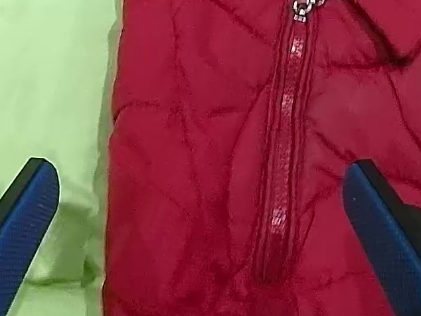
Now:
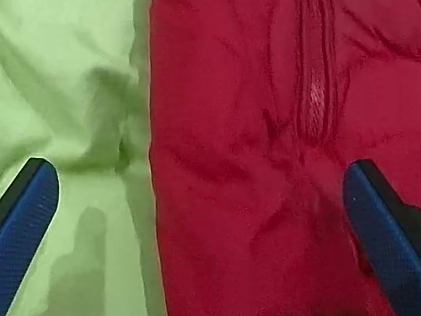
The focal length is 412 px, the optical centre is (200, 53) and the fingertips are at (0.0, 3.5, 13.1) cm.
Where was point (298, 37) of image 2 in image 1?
[262, 169]
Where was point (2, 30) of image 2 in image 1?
out of view
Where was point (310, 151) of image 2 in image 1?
[262, 294]
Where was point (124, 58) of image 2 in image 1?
[86, 186]
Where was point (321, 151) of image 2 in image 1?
[274, 293]
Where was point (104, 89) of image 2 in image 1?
[65, 218]
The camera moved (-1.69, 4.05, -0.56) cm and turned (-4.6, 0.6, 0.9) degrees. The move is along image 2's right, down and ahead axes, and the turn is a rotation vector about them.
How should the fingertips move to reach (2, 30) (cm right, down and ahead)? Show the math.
Same point in image 1: out of view, so can't triangulate
Depth ≈ 16.5 cm
Right of the camera ≈ -8.6 cm
Down from the camera ≈ -1.0 cm
From the fingertips = (right, down, depth) − fingertips = (-8.6, -1.0, 16.5) − (0.0, 3.5, 13.1) = (-8.6, -4.5, 3.4) cm
Between the fingers? no
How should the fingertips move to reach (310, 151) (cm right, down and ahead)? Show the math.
Same point in image 1: (262, 294)
Lens distortion: too large to triangulate
Depth ≈ 14.3 cm
Right of the camera ≈ 4.0 cm
Down from the camera ≈ 3.6 cm
From the fingertips = (right, down, depth) − fingertips = (4.0, 3.6, 14.3) − (0.0, 3.5, 13.1) = (4.0, 0.1, 1.2) cm
Between the fingers? maybe
